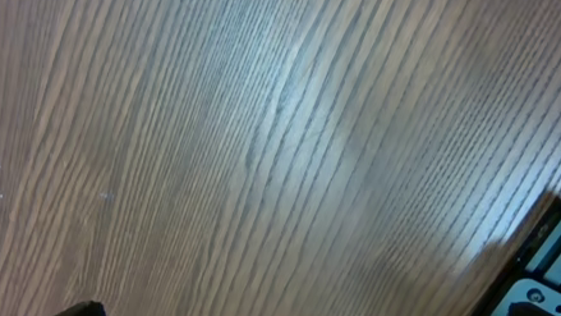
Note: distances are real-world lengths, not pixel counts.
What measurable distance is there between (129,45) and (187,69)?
1.80 inches

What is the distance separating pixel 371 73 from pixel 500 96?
8.4cm

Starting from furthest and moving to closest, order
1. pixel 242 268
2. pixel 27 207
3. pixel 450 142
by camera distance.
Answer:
pixel 27 207
pixel 242 268
pixel 450 142

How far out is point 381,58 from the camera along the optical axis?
271 millimetres

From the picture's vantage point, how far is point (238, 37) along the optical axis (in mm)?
287

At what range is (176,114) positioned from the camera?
30.9cm

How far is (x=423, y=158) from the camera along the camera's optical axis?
28.0cm

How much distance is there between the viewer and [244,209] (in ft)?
1.035

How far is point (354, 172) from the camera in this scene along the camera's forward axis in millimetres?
292

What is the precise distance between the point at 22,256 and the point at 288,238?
0.792 feet

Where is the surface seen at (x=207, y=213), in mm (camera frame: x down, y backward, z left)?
(43, -323, 56)

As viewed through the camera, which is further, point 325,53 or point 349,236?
point 349,236

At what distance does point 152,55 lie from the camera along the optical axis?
0.302 meters

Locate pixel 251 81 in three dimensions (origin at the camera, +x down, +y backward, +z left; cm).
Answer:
(-5.3, -29.2, 2.0)

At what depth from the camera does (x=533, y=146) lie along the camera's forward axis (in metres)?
0.263

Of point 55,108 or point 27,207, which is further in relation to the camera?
point 27,207

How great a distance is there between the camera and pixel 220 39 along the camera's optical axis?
290mm

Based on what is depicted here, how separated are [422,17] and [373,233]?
15.0cm

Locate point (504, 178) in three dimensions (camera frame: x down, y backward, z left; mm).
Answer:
(14, -272, -151)

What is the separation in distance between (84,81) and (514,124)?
0.305 metres

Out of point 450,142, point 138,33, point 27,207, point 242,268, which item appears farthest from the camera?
point 27,207

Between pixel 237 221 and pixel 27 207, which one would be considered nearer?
pixel 237 221

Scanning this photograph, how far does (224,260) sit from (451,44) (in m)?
0.228
